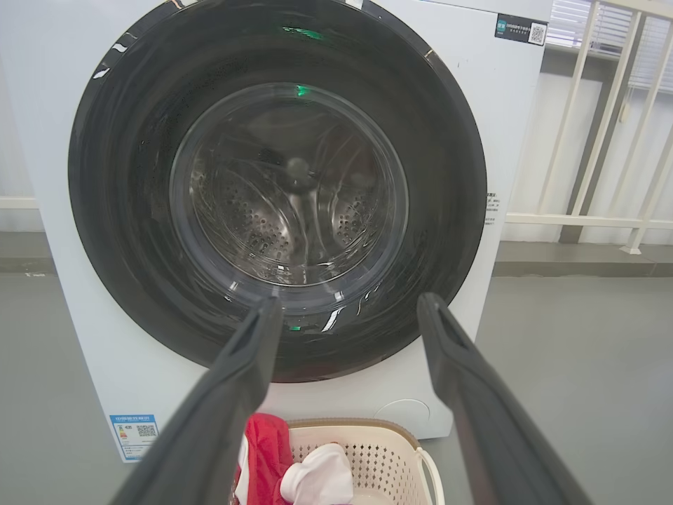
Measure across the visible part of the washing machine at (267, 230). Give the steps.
True size ~ 58.9 cm
Endpoints: (45, 230), (500, 230)
Size in pixels = 500 - 45 = 455 px
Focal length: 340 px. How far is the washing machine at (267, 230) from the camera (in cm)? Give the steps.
Depth = focal length * true size / size in pixels = 340 * 58.9 / 455 = 44.0 cm
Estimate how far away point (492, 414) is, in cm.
6.5
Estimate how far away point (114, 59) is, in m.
0.313
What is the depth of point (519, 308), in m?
1.217
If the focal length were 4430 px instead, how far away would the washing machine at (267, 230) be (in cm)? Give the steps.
Depth = focal length * true size / size in pixels = 4430 * 58.9 / 455 = 573.5 cm
